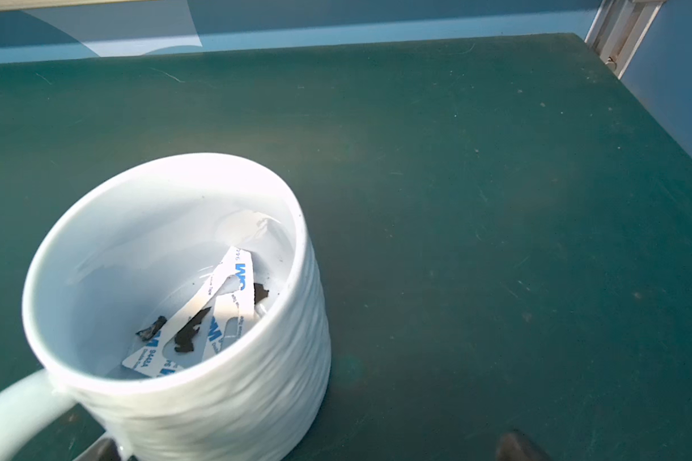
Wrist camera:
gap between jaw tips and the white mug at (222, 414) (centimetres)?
About 3 cm.
